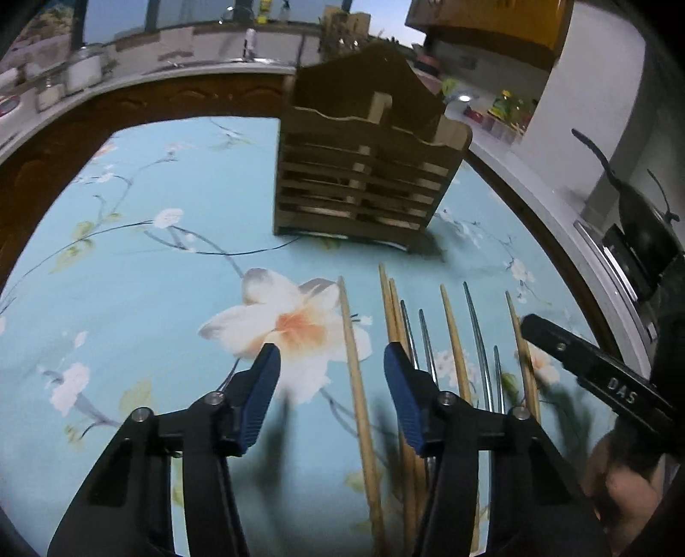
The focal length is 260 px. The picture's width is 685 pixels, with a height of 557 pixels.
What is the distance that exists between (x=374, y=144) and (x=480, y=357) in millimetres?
193

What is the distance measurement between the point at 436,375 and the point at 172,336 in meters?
0.191

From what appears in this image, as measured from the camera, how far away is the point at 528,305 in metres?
0.251

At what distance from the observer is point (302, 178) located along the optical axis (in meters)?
0.198

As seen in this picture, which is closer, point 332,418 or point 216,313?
point 332,418

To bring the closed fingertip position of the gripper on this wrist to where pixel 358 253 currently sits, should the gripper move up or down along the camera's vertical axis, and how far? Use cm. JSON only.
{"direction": "up", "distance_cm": 6.0}

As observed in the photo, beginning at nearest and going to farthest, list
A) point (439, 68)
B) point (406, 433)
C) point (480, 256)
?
point (406, 433) → point (480, 256) → point (439, 68)

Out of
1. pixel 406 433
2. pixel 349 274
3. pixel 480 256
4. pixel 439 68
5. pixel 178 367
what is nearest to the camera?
pixel 406 433

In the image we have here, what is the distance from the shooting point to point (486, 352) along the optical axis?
19.8cm

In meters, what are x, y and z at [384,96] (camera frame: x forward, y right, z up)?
(0.155, 0.040, 0.134)

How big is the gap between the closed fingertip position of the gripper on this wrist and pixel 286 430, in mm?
58

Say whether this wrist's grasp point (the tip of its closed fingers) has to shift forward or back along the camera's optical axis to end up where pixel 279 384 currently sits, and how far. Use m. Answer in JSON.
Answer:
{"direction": "forward", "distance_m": 0.022}

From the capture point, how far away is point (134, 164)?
10.86 inches

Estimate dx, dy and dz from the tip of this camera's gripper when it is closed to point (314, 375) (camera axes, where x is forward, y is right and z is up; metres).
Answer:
(0.031, -0.009, -0.025)

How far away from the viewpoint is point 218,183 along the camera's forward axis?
0.893 ft

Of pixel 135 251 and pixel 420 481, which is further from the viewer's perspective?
pixel 135 251

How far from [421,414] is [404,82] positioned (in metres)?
0.249

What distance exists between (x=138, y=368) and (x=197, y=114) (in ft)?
4.032

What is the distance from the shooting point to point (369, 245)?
0.252 metres

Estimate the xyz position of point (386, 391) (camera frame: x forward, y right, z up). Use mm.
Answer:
(163, 38, -74)

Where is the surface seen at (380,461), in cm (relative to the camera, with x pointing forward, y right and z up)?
(13.1, 3.1, -10.9)

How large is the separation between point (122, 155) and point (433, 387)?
0.485 meters

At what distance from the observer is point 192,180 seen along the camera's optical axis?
26.9 centimetres

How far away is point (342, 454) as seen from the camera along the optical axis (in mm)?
131

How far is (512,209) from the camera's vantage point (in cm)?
46.3

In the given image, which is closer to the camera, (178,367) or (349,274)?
(178,367)

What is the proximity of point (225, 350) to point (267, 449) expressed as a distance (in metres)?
0.069
